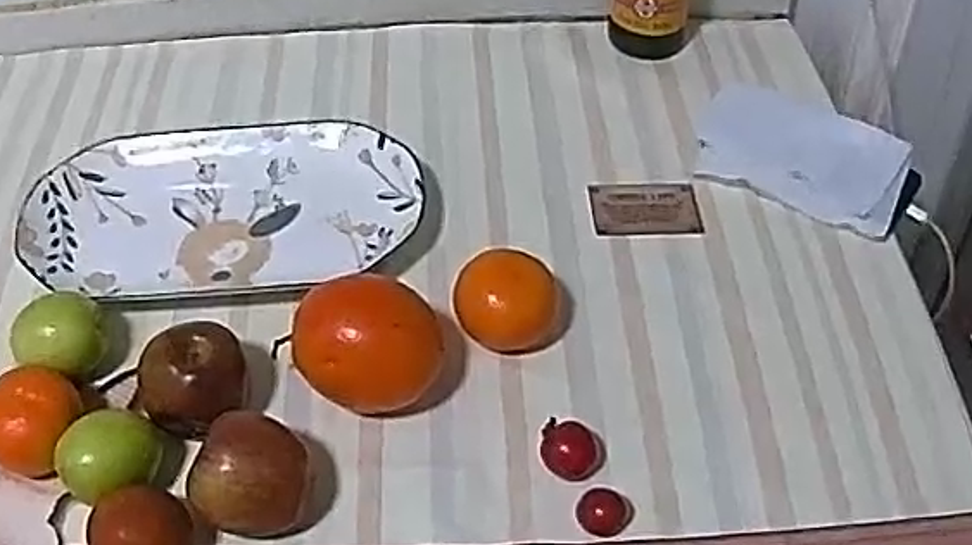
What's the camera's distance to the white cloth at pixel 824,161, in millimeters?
711 millimeters.
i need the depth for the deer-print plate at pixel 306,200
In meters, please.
0.727 meters.
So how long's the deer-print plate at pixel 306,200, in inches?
11.0 inches.
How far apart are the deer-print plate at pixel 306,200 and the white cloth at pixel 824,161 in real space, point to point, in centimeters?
36.4 centimeters.
